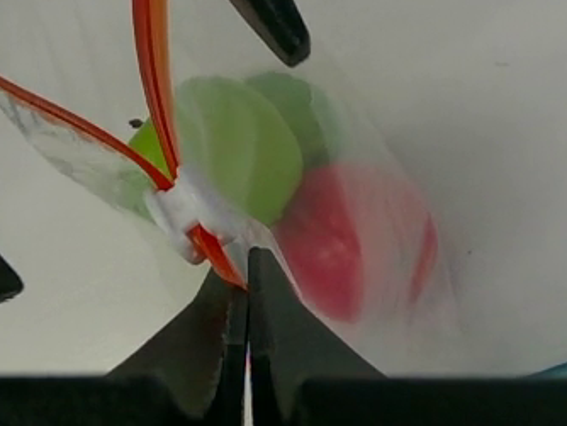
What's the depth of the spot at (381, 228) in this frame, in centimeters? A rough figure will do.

Roughly 37 centimeters from the viewpoint.

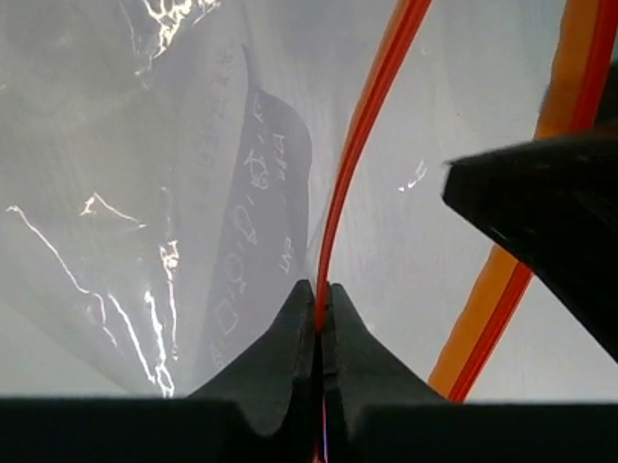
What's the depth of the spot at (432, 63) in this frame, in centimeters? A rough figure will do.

Roughly 28 centimeters from the viewpoint.

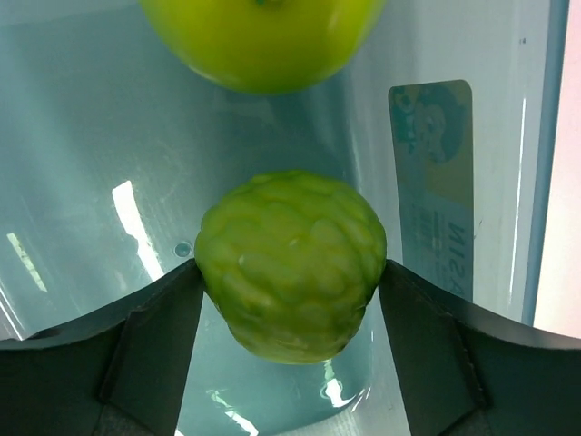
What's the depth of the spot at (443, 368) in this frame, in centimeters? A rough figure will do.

Roughly 9 centimeters from the viewpoint.

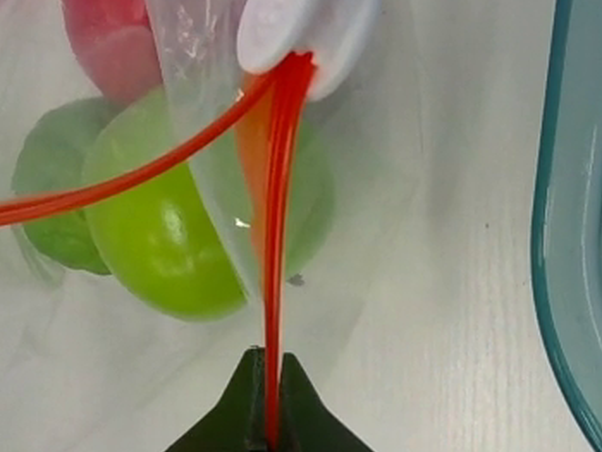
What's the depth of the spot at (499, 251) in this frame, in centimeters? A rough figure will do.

Roughly 24 centimeters from the viewpoint.

